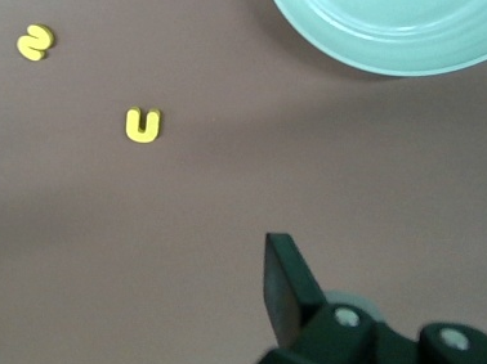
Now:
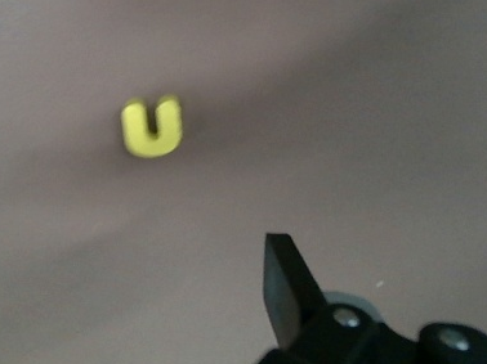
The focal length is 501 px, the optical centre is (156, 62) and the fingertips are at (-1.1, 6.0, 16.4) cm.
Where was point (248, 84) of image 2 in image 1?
[203, 112]
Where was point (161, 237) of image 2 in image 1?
[135, 191]
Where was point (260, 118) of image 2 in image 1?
[207, 134]
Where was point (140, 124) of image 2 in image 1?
[135, 121]
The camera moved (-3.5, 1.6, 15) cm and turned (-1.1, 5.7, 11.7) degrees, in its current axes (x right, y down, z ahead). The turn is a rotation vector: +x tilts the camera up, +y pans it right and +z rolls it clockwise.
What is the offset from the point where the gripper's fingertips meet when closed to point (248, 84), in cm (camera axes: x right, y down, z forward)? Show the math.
In image 1: (203, 112)
Lens distortion: small
Corrected for the turn = (203, 112) rotated by (1.1, -5.7, -11.7) degrees = (161, 97)
Disparity in x = 161 - 248 = -87 px
Pixels from centre = 161 - 156 = 5 px
Depth = (focal length * move right - pixels from centre * move ahead) / disparity = (501 * (-3.5) - 5 * 15) / (-87) = (-1753.5 - 75) / (-87) = -1828.5 / (-87) = 21.0 cm
Right of the camera = (x - centre x) * depth / focal length = (248 - 156) * 21.0 / 501 = 3.9 cm
Down from the camera = (y - centre y) * depth / focal length = (84 - 62) * 21.0 / 501 = 0.9 cm
Offset = (right, down, depth) - fingertips = (3.9, 0.9, 21.0) - (-1.1, 6.0, 16.4) = (5.0, -5.1, 4.6) cm
If I closed now, would that point be between the fingertips? no
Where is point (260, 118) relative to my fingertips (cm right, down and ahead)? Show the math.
In image 1: (207, 134)
Lens distortion: small
Corrected for the turn = (207, 134) rotated by (1.1, -5.7, -11.7) degrees = (170, 117)
Disparity in x = 170 - 260 = -90 px
Pixels from centre = 170 - 156 = 14 px
Depth = (focal length * move right - pixels from centre * move ahead) / disparity = (501 * (-3.5) - 14 * 15) / (-90) = (-1753.5 - 210) / (-90) = -1963.5 / (-90) = 21.8 cm
Right of the camera = (x - centre x) * depth / focal length = (260 - 156) * 21.8 / 501 = 4.5 cm
Down from the camera = (y - centre y) * depth / focal length = (118 - 62) * 21.8 / 501 = 2.4 cm
Offset = (right, down, depth) - fingertips = (4.5, 2.4, 21.8) - (-1.1, 6.0, 16.4) = (5.6, -3.6, 5.4) cm
If I closed now, would that point be between the fingertips? no
